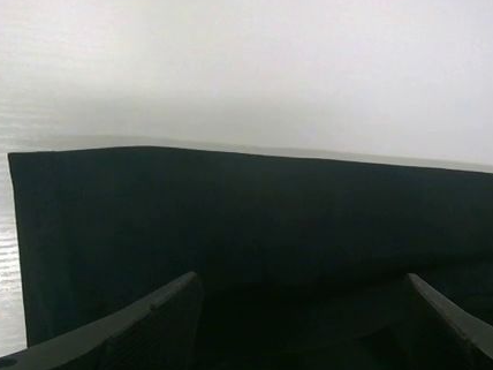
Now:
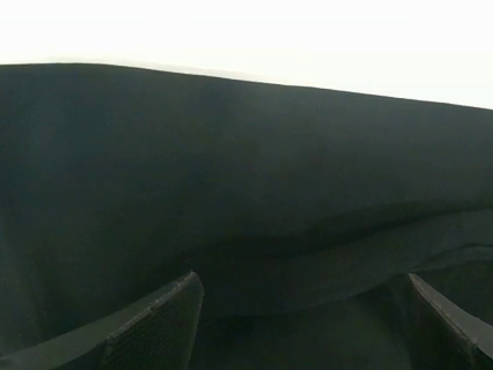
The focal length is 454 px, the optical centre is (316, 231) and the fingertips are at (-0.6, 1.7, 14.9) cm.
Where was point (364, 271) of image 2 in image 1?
[370, 316]
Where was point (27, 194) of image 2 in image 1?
[87, 248]
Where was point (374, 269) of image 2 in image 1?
[379, 314]
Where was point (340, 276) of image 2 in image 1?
[347, 320]
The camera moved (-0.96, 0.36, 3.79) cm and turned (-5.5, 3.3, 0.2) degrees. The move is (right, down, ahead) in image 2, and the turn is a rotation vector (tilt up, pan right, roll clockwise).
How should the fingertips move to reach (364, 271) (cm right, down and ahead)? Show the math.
In image 1: (370, 316)
Lens distortion: small
With the camera's turn undone = (370, 316) rotated by (5.5, -3.3, -0.2) degrees = (343, 271)
Disparity in x = 343 - 364 = -21 px
Pixels from centre = 343 - 316 = 27 px
Depth = (focal length × move right - pixels from centre × move ahead) / disparity = (454 × (-0.96) - 27 × 3.79) / (-21) = (-435.84 - 102.33) / (-21) = -538.17 / (-21) = 25.6 cm
Right of the camera = (x - centre x) × depth / focal length = (364 - 316) × 25.6 / 454 = 2.7 cm
Down from the camera = (y - centre y) × depth / focal length = (271 - 231) × 25.6 / 454 = 2.3 cm
From the fingertips = (right, down, depth) - fingertips = (2.7, 2.3, 25.6) - (-0.6, 1.7, 14.9) = (3.3, 0.6, 10.7) cm
Would closing now pinch that exact spot? no
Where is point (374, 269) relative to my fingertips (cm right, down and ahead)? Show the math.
In image 1: (379, 314)
Lens distortion: small
With the camera's turn undone = (379, 314) rotated by (5.5, -3.3, -0.2) degrees = (352, 269)
Disparity in x = 352 - 374 = -22 px
Pixels from centre = 352 - 316 = 36 px
Depth = (focal length × move right - pixels from centre × move ahead) / disparity = (454 × (-0.96) - 36 × 3.79) / (-22) = (-435.84 - 136.44) / (-22) = -572.28 / (-22) = 26.0 cm
Right of the camera = (x - centre x) × depth / focal length = (374 - 316) × 26.0 / 454 = 3.3 cm
Down from the camera = (y - centre y) × depth / focal length = (269 - 231) × 26.0 / 454 = 2.2 cm
From the fingertips = (right, down, depth) - fingertips = (3.3, 2.2, 26.0) - (-0.6, 1.7, 14.9) = (3.9, 0.5, 11.1) cm
Would closing now pinch that exact spot? no
